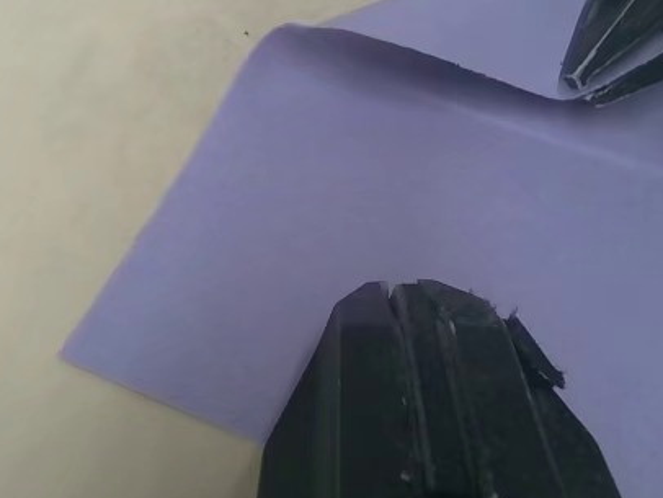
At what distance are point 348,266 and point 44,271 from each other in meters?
0.049

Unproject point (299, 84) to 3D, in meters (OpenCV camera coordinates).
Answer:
(-0.006, -0.030, 0.116)

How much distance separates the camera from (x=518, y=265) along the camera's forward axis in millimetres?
102

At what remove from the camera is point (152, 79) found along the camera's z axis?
0.414ft

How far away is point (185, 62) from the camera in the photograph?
12.8 centimetres

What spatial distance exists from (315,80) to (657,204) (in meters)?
0.063

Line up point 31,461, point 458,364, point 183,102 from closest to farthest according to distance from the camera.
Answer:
point 458,364
point 31,461
point 183,102

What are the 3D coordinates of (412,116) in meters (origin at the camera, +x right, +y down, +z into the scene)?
(0.014, -0.023, 0.114)

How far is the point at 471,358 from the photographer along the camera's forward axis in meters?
0.066

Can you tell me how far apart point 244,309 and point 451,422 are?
0.042m

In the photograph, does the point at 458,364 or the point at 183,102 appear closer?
the point at 458,364

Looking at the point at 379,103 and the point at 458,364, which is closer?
the point at 458,364

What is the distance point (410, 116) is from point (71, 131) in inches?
2.46

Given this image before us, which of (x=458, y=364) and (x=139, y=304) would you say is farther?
(x=139, y=304)

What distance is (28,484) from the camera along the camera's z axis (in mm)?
88

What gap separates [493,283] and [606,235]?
0.070 feet

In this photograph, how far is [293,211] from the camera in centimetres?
10.4

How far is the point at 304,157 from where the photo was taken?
0.110 m

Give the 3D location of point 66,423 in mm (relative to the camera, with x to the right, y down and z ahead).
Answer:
(-38, 25, 93)

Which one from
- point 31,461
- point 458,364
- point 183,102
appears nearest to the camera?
point 458,364

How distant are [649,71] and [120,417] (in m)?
0.103

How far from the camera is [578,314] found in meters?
0.097

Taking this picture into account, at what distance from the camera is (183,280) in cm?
9.6
